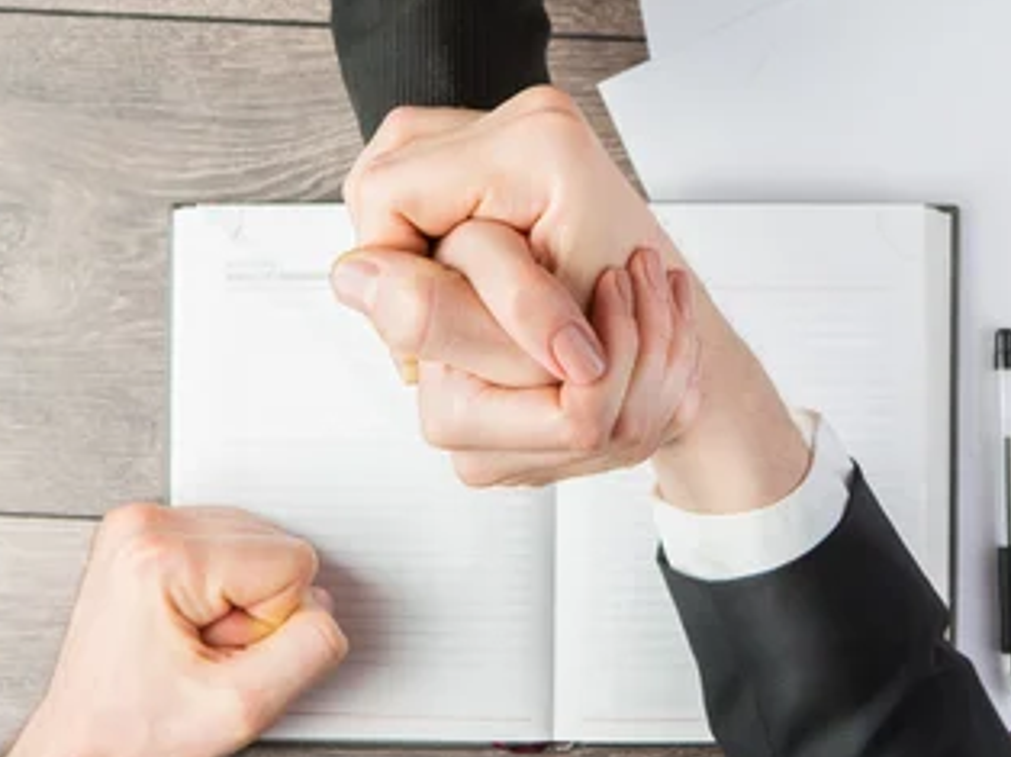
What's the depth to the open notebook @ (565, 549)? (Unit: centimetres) 88
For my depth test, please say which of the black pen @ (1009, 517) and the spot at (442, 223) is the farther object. black pen @ (1009, 517)
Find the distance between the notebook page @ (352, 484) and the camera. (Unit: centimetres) 89
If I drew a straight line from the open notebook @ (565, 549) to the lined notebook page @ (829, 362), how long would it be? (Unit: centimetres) 13
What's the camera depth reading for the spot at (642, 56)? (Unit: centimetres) 91
